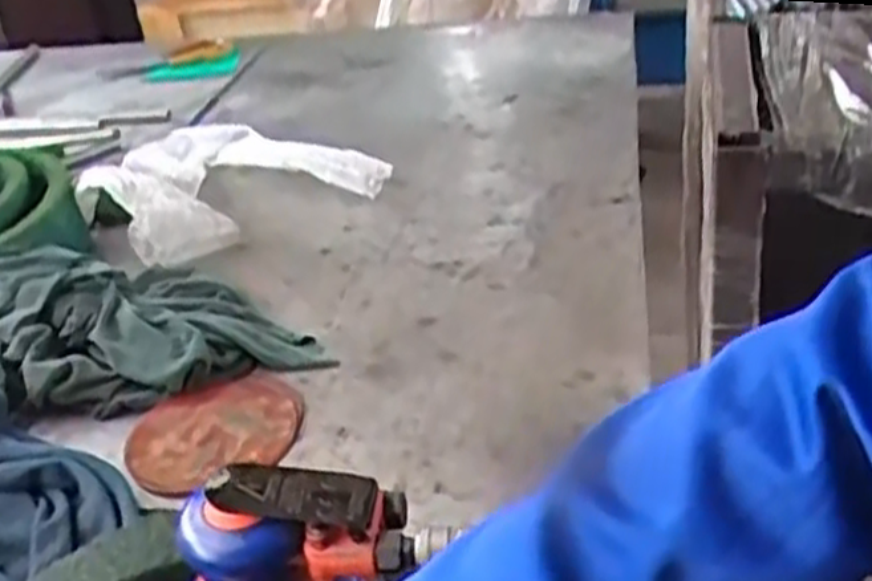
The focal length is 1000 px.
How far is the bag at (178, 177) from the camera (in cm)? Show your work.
Endpoints: (130, 246), (384, 161)
True span ≈ 27.2 cm
Span in the image = √((384 - 130)² + (246 - 161)²) = 268 px
Distance = focal length × true span / span in the image = 1000 × 27.2 / 268 = 101.5 cm
